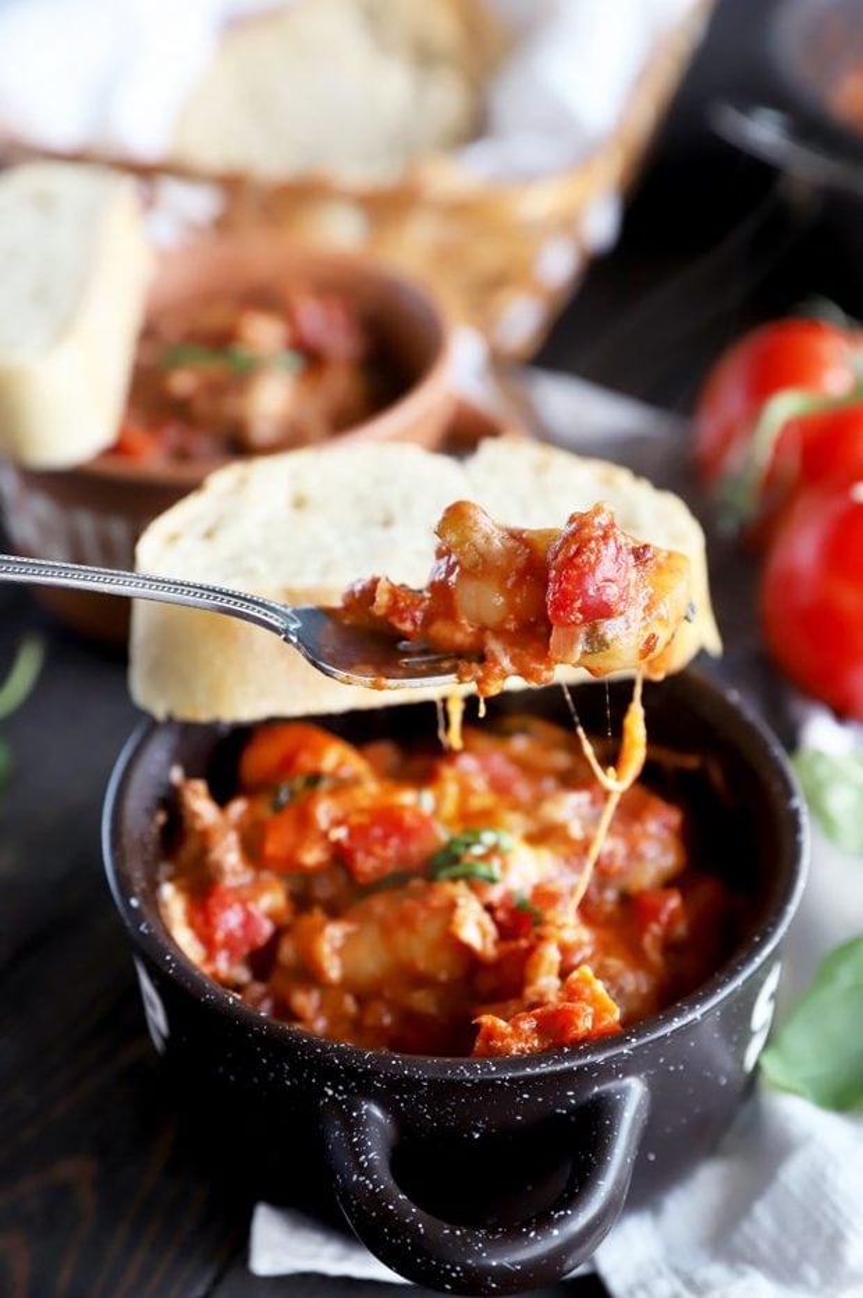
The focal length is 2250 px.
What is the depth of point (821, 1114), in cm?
39.0
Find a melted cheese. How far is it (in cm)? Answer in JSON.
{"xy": [611, 779], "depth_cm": 39.1}
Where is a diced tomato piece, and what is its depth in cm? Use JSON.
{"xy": [553, 1021], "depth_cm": 36.0}
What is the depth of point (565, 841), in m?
0.404
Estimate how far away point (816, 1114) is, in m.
0.390
